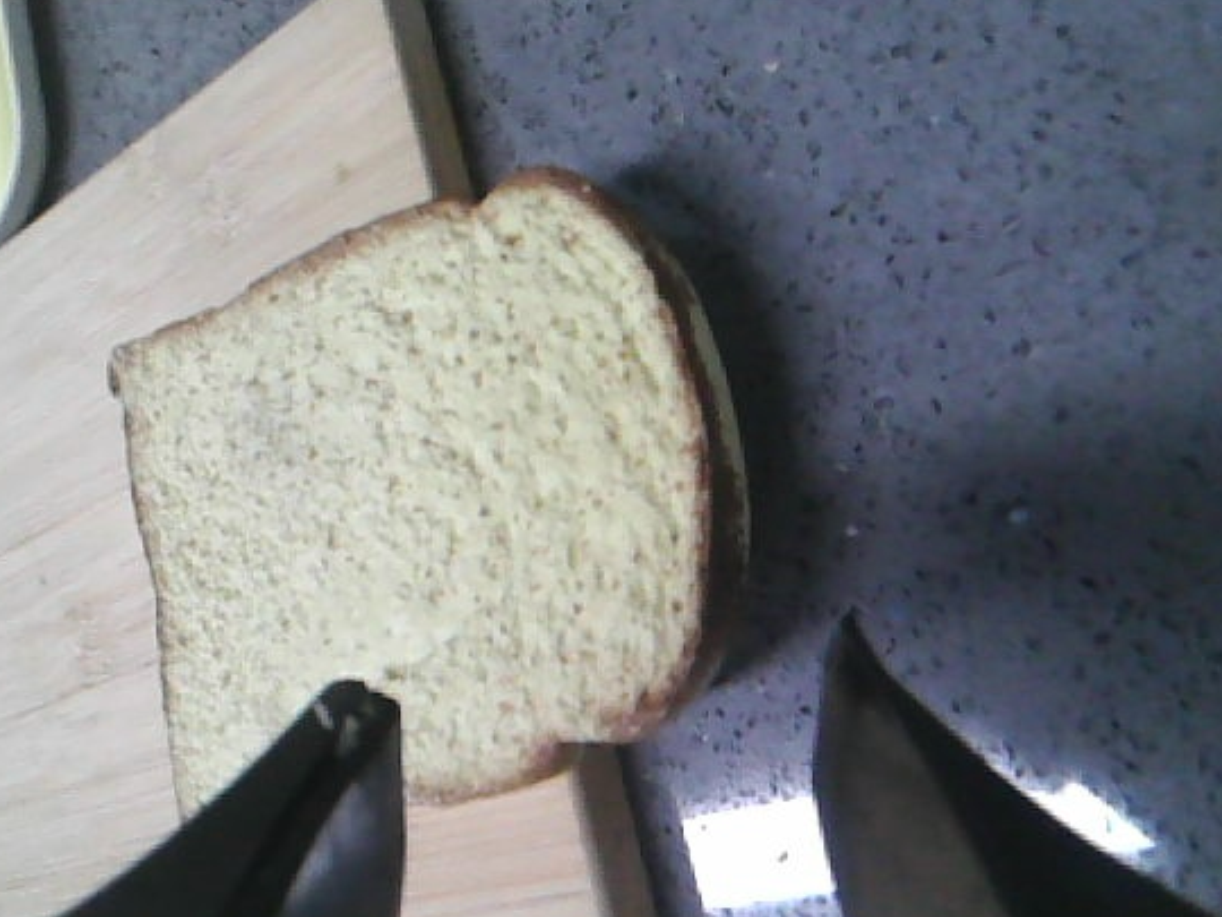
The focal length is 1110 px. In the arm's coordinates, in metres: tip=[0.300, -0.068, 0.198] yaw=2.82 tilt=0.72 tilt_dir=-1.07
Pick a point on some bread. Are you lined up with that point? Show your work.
Bread: pixel (437, 465)
Spot straight below the gripper: (888, 677)
Offset right in the picture ≈ -0.073 m
Offset up in the picture ≈ 0.039 m
Picture right, in the arm's axes = (cos(yaw), sin(yaw)) = (cos(2.82), sin(2.82)) = (-0.949, 0.316)
Picture up, in the arm's axes = (-sin(yaw), cos(yaw)) = (-0.316, -0.949)
Move = offset right × picture right + offset up × picture up = -0.073 × (-0.949, 0.316) + 0.039 × (-0.316, -0.949) = (0.057, -0.060) m
Target = tip + move = (0.300, -0.068) + (0.057, -0.060) = (0.357, -0.128) m
Length of the move = √(0.057² + (-0.060)²) = 0.083 m
Lined up (within 0.02 m)? 0.083 ≥ 0.02, so no
